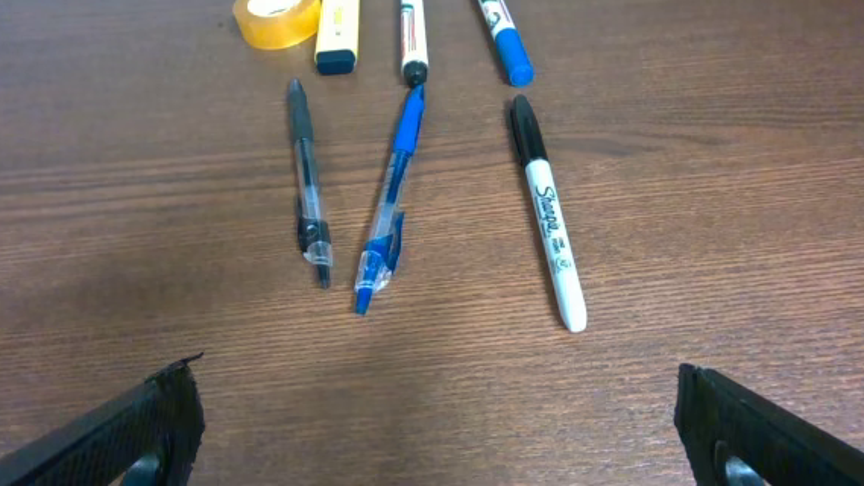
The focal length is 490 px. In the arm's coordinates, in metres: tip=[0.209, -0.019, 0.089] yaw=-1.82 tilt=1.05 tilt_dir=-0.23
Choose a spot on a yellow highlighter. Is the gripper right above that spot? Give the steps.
Yellow highlighter: pixel (334, 58)
Where the gripper would land: (454, 472)
Error right in the picture ≈ -0.070 m
Error up in the picture ≈ 0.224 m
Picture right, in the arm's axes = (cos(yaw), sin(yaw)) = (cos(-1.82), sin(-1.82)) = (-0.247, -0.969)
Picture up, in the arm's axes = (-sin(yaw), cos(yaw)) = (0.969, -0.247)
Move = error right × picture right + error up × picture up = -0.070 × (-0.247, -0.969) + 0.224 × (0.969, -0.247) = (0.234, 0.013) m
New position = tip + move = (0.209, -0.019) + (0.234, 0.013) = (0.443, -0.006) m
Distance to move = √(0.234² + 0.013²) = 0.234 m
Lined up (within 0.02 m)? 0.234 ≥ 0.02, so no
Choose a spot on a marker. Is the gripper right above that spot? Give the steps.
Marker: pixel (527, 135)
Where the gripper would land: (454, 472)
Error right in the picture ≈ 0.040 m
Error up in the picture ≈ 0.156 m
Picture right, in the arm's axes = (cos(yaw), sin(yaw)) = (cos(-1.82), sin(-1.82)) = (-0.247, -0.969)
Picture up, in the arm's axes = (-sin(yaw), cos(yaw)) = (0.969, -0.247)
Move = error right × picture right + error up × picture up = 0.040 × (-0.247, -0.969) + 0.156 × (0.969, -0.247) = (0.141, -0.077) m
New position = tip + move = (0.209, -0.019) + (0.141, -0.077) = (0.350, -0.096) m
Distance to move = √(0.141² + (-0.077)²) = 0.161 m
Lined up (within 0.02 m)? 0.161 ≥ 0.02, so no
